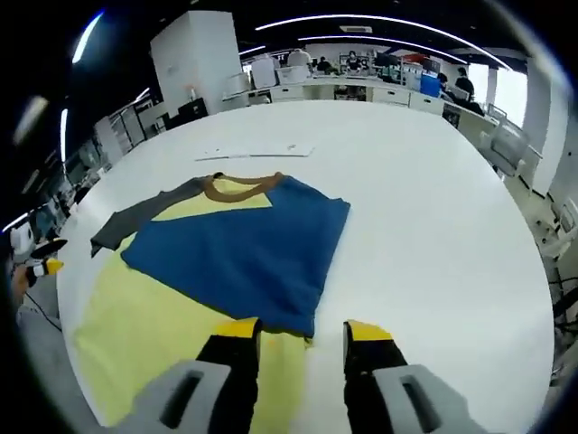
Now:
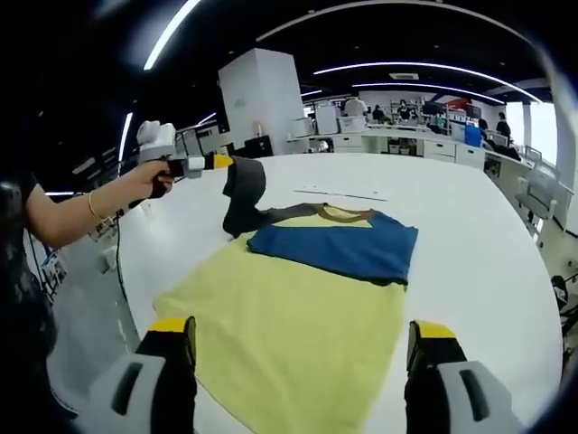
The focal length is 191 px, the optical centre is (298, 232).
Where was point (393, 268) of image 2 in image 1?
[289, 304]
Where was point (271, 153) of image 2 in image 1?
[205, 115]
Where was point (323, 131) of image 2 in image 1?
[260, 85]
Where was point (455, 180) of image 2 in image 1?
[412, 127]
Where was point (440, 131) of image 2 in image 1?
[392, 81]
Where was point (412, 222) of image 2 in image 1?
[342, 191]
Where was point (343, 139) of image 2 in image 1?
[282, 91]
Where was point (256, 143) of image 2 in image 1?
[189, 108]
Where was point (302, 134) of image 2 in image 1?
[237, 90]
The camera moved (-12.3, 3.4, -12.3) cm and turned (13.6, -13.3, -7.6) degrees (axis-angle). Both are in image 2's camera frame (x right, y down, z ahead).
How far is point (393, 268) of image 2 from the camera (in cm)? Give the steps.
Same point in image 1: (289, 304)
Lens distortion: too large to triangulate
Estimated depth: about 25.1 cm
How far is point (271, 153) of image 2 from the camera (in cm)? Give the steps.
Same point in image 1: (205, 115)
Lens distortion: too large to triangulate
Estimated depth: about 266.4 cm
